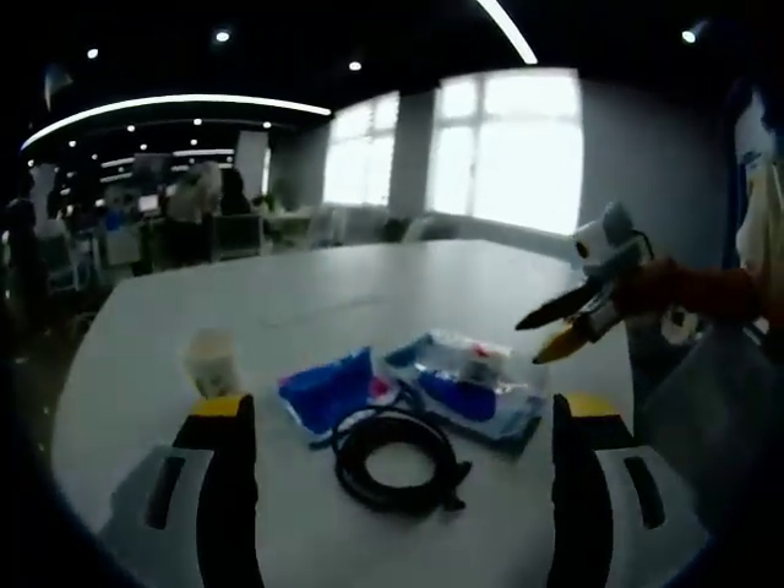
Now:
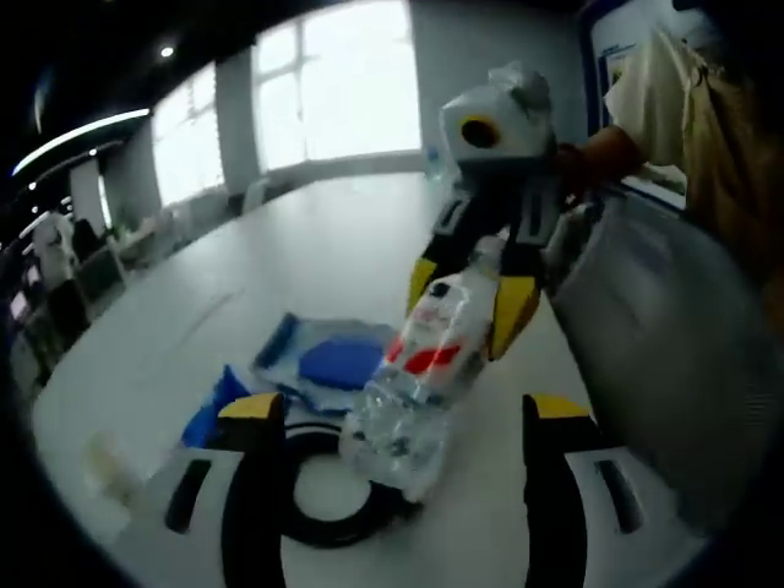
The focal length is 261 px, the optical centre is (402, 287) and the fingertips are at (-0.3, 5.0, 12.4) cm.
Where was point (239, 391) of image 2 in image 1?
[364, 369]
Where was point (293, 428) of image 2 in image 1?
[391, 410]
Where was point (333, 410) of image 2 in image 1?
[436, 415]
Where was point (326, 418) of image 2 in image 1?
[425, 416]
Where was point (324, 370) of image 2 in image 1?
[437, 384]
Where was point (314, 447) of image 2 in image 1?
[405, 436]
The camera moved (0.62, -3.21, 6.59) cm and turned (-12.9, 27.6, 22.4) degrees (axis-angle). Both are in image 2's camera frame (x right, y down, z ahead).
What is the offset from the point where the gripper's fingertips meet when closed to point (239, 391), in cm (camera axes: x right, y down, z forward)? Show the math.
Match in image 1: (364, 369)
Lens distortion: too large to triangulate
Depth ≈ 20.6 cm
Right of the camera ≈ -16.1 cm
Down from the camera ≈ 10.3 cm
From the fingertips = (right, down, depth) − fingertips = (-16.1, 10.3, 20.6) − (-0.3, 5.0, 12.4) = (-15.8, 5.3, 8.2) cm
Would the fingertips close on that exact spot? no
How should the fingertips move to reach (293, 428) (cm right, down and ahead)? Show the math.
Match in image 1: (391, 410)
Lens distortion: too large to triangulate
Depth ≈ 18.3 cm
Right of the camera ≈ -9.2 cm
Down from the camera ≈ 11.9 cm
From the fingertips = (right, down, depth) − fingertips = (-9.2, 11.9, 18.3) − (-0.3, 5.0, 12.4) = (-8.9, 6.9, 5.9) cm
Would the fingertips close on that exact spot? no
